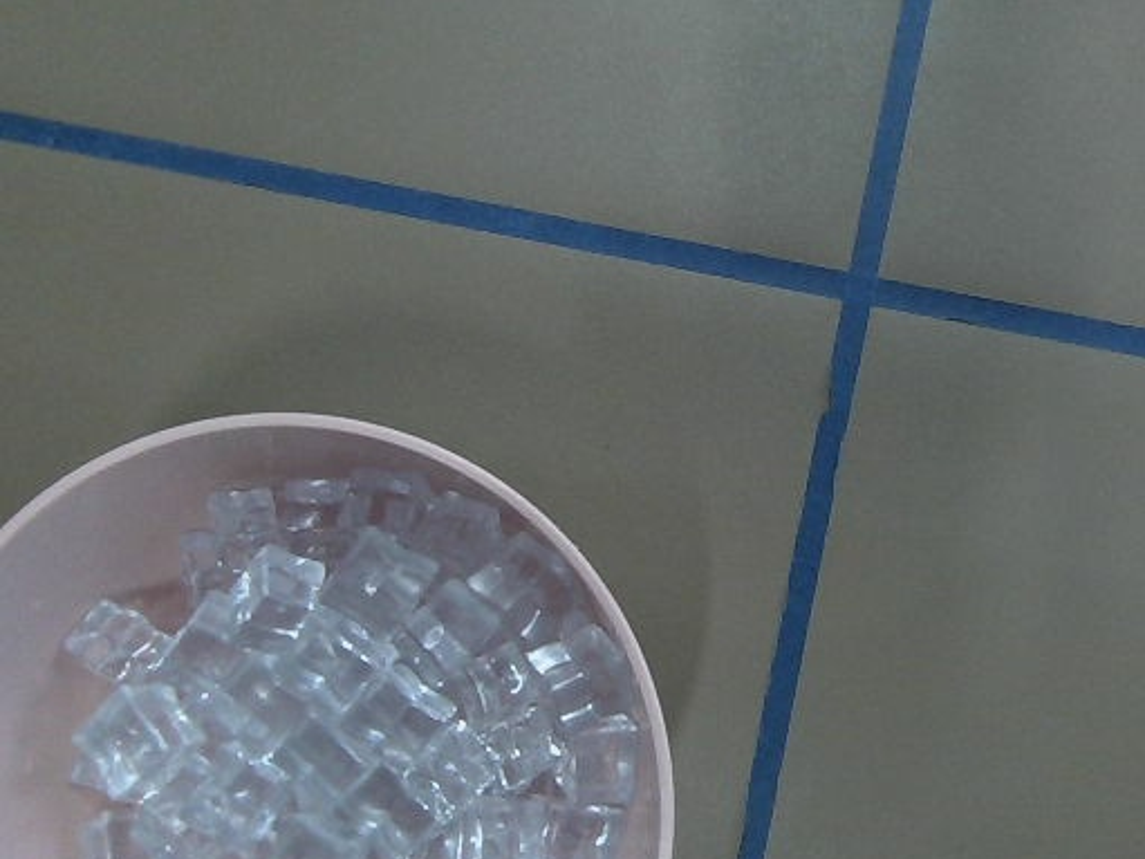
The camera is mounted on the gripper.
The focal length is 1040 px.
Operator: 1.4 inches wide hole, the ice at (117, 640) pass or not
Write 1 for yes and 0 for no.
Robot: 1
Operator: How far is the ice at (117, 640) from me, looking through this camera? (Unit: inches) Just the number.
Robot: 12.2
